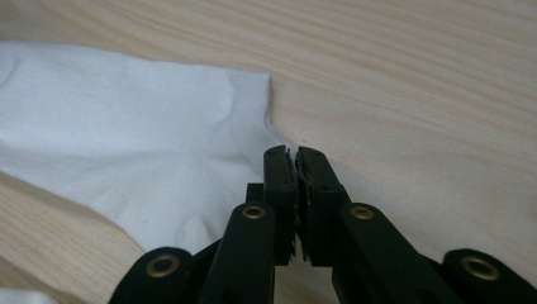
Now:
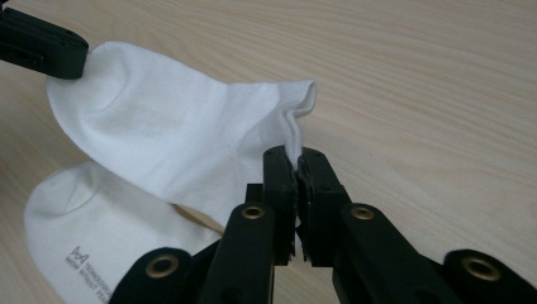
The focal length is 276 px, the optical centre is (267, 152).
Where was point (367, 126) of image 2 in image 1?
[309, 98]
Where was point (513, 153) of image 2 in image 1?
[516, 125]
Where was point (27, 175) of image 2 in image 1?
out of view
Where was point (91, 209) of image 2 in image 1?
out of view
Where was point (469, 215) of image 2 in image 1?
[462, 229]
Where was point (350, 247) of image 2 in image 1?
on the gripper
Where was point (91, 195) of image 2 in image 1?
out of view
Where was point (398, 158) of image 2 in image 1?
[355, 146]
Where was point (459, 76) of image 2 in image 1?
[435, 15]
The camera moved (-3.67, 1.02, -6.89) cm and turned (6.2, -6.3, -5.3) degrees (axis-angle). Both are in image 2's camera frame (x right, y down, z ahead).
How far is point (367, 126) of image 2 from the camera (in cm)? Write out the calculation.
In image 1: (309, 98)
Lens distortion: small
Without the rotation = (309, 98) rotated by (-6.2, 6.3, 5.3) degrees = (343, 133)
Disparity in x = 343 - 367 = -24 px
Pixels from centre = 343 - 267 = 76 px
Depth = (focal length · move right - pixels from centre · move ahead) / disparity = (276 · (-3.67) - 76 · (-6.89)) / (-24) = (-1012.92 - (-523.64)) / (-24) = -489.28 / (-24) = 20.4 cm
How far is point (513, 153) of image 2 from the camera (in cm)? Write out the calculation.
In image 1: (516, 125)
Lens distortion: small
Without the rotation = (516, 125) rotated by (-6.2, 6.3, 5.3) degrees = (577, 181)
Disparity in x = 577 - 513 = 64 px
Pixels from centre = 577 - 267 = 310 px
Depth = (focal length · move right - pixels from centre · move ahead) / disparity = (276 · (-3.67) - 310 · (-6.89)) / 64 = (-1012.92 - (-2135.9)) / 64 = 1122.98 / 64 = 17.5 cm
